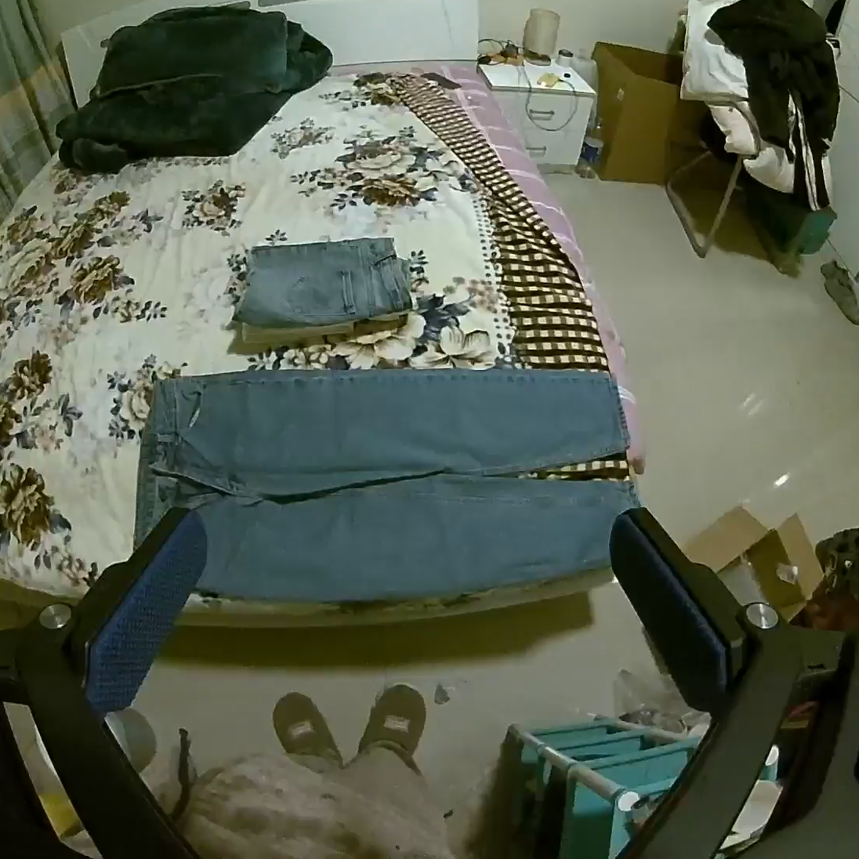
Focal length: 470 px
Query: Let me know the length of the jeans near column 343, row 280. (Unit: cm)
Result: About 33.7 cm
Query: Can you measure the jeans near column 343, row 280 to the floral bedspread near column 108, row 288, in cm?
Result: About 56.6 cm
